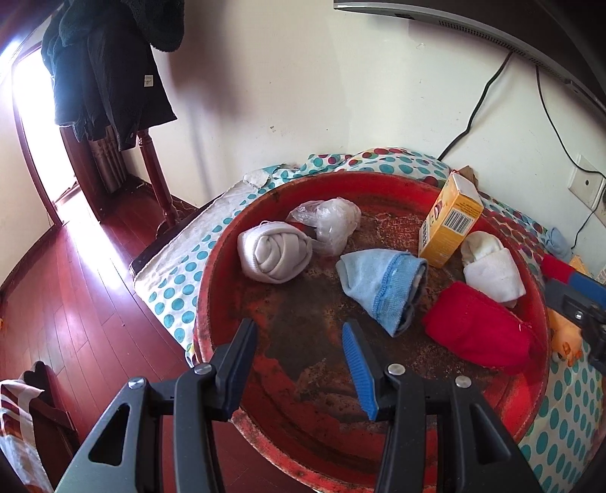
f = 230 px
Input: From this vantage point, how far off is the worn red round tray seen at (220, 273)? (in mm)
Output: 173 mm.
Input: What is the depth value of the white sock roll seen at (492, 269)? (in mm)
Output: 163 mm.
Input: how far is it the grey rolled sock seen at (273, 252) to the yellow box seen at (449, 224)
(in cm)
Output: 15.6 cm.
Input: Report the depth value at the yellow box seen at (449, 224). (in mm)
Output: 174 mm.
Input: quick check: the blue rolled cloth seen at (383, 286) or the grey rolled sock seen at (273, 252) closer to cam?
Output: The blue rolled cloth.
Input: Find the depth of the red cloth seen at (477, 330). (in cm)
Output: 12.5 cm.
